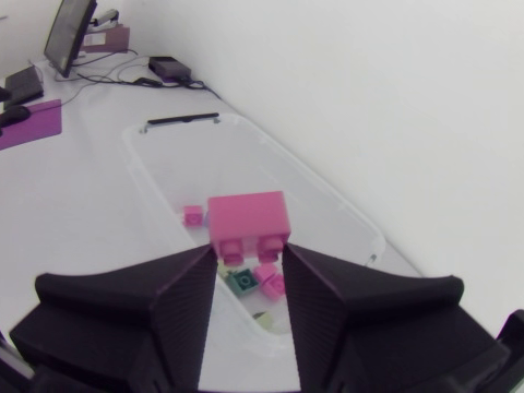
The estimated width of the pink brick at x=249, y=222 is 3.0cm.
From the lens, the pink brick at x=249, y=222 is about 9.3cm away.
